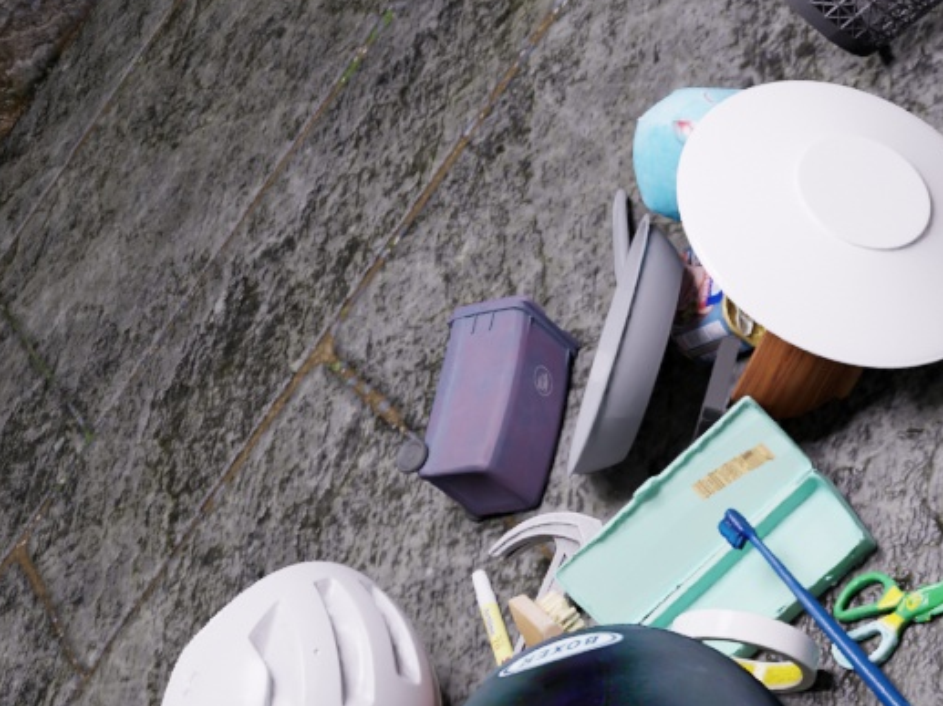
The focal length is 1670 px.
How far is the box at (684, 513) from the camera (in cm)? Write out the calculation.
Opposite edges: (592, 621), (796, 442)
Physical size ≈ 17.9 cm
Size in pixels = √((796 - 592)² + (621 - 442)²) = 271 px
Depth = focal length × physical size / size in pixels = 1670 × 17.9 / 271 = 110.3 cm
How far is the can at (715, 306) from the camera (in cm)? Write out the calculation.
Opposite edges: (680, 252), (758, 342)
Physical size ≈ 8.8 cm
Size in pixels = √((758 - 680)² + (342 - 252)²) = 119 px
Depth = focal length × physical size / size in pixels = 1670 × 8.8 / 119 = 123.5 cm
